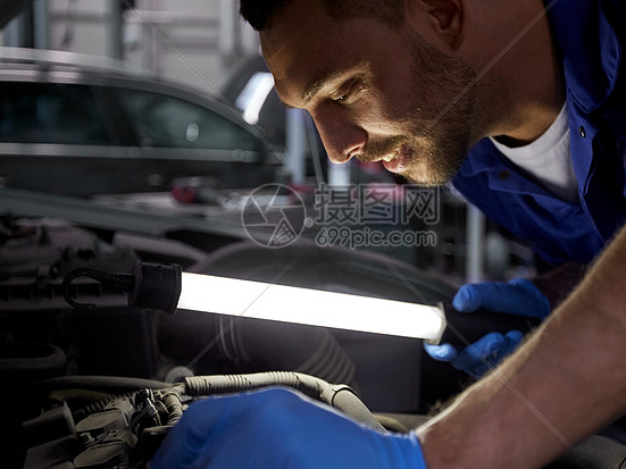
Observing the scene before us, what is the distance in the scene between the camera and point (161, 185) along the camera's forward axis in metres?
4.49

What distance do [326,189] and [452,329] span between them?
1.55 m

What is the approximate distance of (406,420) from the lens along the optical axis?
3.46 ft

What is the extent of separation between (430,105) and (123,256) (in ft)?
2.41

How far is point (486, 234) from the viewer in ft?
14.0

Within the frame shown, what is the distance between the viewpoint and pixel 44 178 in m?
4.18

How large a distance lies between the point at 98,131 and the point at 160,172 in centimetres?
48

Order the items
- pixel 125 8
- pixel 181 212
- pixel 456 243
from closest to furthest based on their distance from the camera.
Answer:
pixel 181 212, pixel 456 243, pixel 125 8

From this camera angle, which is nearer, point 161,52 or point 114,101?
point 114,101

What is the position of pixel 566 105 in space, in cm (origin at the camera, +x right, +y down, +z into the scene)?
(50, -25, 127)

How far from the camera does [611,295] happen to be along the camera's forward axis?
593mm

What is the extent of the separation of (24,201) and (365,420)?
5.25 feet

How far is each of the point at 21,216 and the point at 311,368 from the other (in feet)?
4.45

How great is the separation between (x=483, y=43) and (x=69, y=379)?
0.89 meters

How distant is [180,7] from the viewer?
8.22 m

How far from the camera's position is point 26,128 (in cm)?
424

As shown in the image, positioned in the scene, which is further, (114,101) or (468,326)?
(114,101)

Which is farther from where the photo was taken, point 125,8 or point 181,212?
point 125,8

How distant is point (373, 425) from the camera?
0.88 meters

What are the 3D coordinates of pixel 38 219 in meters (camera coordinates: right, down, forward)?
(-0.84, -0.05, 2.05)

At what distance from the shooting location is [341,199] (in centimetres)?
260

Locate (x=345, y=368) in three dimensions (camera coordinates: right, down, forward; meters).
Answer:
(0.06, 0.23, 1.13)

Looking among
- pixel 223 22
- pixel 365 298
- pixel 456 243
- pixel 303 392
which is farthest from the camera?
pixel 223 22
